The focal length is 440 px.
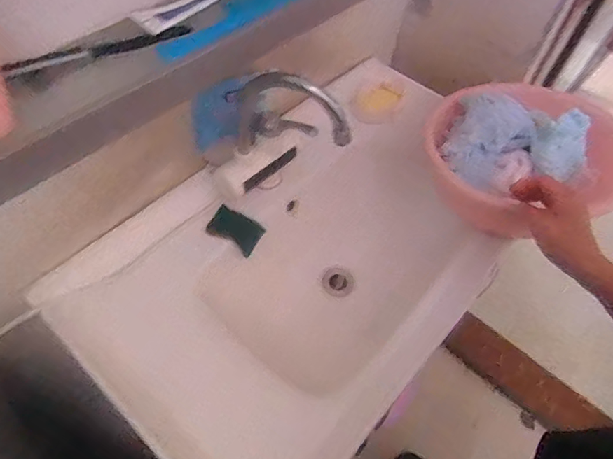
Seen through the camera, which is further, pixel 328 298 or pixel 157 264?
pixel 328 298

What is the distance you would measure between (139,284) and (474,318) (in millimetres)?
1127

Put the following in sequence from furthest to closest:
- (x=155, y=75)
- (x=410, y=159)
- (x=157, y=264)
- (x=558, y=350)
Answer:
(x=558, y=350) > (x=410, y=159) > (x=157, y=264) > (x=155, y=75)

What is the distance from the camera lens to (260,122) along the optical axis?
2.225 ft

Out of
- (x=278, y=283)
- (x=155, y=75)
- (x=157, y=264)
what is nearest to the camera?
(x=155, y=75)

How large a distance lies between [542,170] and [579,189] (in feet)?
0.208

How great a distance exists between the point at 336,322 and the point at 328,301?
1.60 inches

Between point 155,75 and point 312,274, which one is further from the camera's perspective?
point 312,274

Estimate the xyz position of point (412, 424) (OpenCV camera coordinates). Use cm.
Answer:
(32.9, 60.7, 137.6)

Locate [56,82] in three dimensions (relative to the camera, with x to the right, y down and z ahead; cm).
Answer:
(-23.2, -13.6, 41.0)

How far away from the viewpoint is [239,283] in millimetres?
697

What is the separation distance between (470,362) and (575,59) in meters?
1.500

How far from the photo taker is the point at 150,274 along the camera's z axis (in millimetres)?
655

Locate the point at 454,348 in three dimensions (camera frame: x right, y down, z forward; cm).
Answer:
(47.6, 38.5, 142.6)

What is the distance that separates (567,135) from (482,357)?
2.995 ft

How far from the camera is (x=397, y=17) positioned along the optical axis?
3.239 ft

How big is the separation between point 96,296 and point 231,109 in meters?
0.328

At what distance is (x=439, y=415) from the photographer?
1.379m

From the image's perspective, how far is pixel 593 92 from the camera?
6.278 feet

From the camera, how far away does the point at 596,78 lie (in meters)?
1.866

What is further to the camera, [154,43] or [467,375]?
[467,375]

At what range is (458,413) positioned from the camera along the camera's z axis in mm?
1376

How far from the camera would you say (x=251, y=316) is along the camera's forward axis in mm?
681
